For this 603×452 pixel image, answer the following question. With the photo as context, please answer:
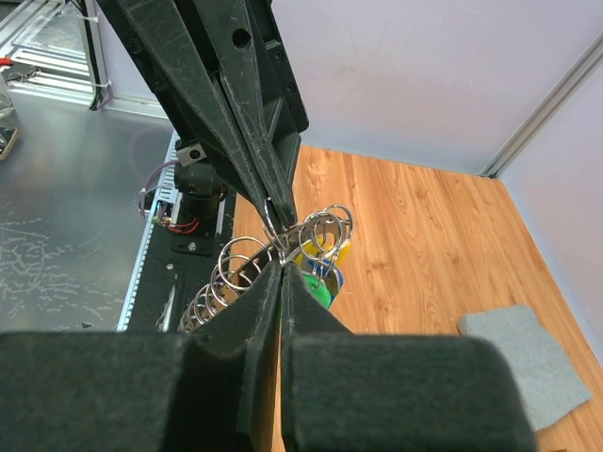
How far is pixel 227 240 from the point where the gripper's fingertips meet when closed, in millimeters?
528

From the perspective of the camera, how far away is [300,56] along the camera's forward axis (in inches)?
30.52

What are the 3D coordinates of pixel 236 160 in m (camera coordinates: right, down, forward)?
(-0.025, -0.026, 0.151)

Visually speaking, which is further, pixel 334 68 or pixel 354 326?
pixel 334 68

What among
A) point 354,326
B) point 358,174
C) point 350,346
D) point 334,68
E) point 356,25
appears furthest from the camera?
point 358,174

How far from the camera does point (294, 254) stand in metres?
0.159

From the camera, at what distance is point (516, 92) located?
854 millimetres

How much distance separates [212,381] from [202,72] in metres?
0.141

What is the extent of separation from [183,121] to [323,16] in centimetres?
63.2

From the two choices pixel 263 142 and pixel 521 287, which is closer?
pixel 263 142

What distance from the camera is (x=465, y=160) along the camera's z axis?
101.0 centimetres

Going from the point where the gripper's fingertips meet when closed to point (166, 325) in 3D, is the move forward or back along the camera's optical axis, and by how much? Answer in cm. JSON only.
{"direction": "forward", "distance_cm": 38.7}

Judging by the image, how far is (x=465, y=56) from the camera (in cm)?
78.5

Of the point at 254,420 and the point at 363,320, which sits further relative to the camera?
the point at 363,320

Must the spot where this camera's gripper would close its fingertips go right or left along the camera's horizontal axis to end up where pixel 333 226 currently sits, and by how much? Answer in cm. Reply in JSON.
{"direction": "right", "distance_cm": 2.2}

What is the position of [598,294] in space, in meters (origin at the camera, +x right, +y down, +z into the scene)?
(0.594, 0.140, 0.718)

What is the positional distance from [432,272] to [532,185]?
16.08 inches

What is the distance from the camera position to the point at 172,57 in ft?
0.503

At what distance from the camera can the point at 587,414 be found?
0.614 metres

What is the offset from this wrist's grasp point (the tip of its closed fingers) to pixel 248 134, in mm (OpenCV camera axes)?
(-14, -56, 0)

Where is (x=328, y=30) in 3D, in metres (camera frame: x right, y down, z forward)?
(0.060, -0.390, 0.735)

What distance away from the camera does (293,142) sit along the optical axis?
201mm

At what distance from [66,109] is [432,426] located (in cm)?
92.5

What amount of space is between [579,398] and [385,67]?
0.724 metres

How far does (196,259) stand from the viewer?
616 millimetres

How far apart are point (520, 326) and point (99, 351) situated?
790 millimetres

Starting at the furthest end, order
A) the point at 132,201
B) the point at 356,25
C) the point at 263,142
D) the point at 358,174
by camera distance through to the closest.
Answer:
the point at 358,174
the point at 356,25
the point at 132,201
the point at 263,142
